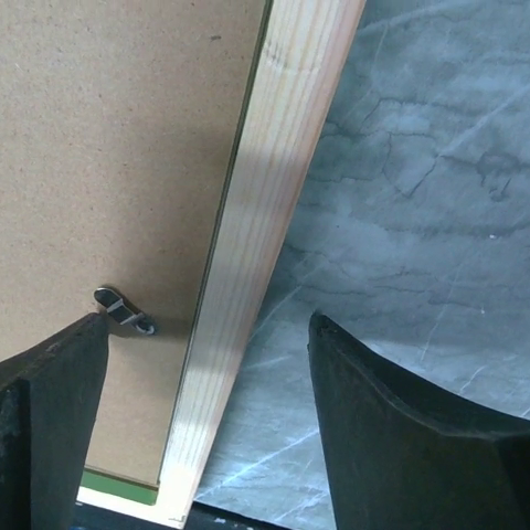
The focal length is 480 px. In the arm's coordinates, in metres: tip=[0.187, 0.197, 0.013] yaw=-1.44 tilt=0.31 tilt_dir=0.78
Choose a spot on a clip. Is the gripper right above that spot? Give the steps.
Clip: pixel (124, 308)
Spot straight below the gripper: (206, 323)
Error right in the picture ≈ -0.025 m
Error up in the picture ≈ 0.005 m
Picture right, in the arm's axes = (cos(yaw), sin(yaw)) = (cos(-1.44), sin(-1.44)) = (0.130, -0.991)
Picture up, in the arm's axes = (-sin(yaw), cos(yaw)) = (0.991, 0.130)
Move = error right · picture right + error up · picture up = -0.025 · (0.130, -0.991) + 0.005 · (0.991, 0.130) = (0.002, 0.025) m
New position = tip + move = (0.187, 0.197) + (0.002, 0.025) = (0.189, 0.222) m
Distance to move = √(0.002² + 0.025²) = 0.025 m
Lined up (within 0.02 m)? 0.025 ≥ 0.02, so no
